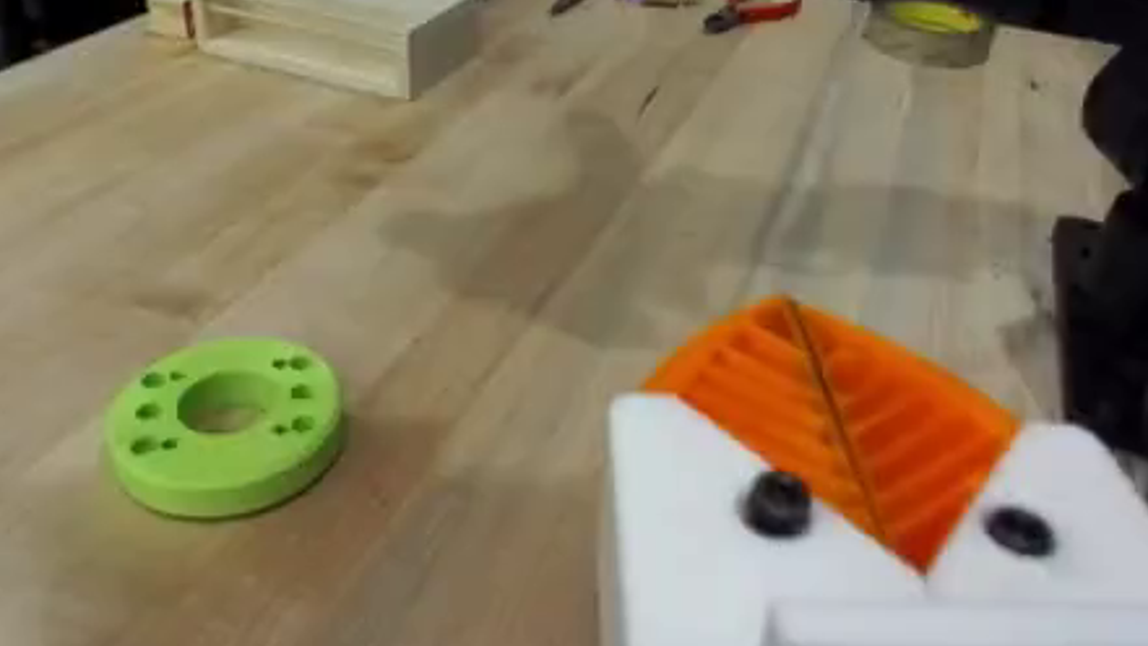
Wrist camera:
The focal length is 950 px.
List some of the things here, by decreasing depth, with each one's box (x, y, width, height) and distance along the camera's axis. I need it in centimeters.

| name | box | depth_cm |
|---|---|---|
| tape roll | [864, 0, 133, 68] | 79.3 |
| green plastic ring | [104, 339, 240, 179] | 38.4 |

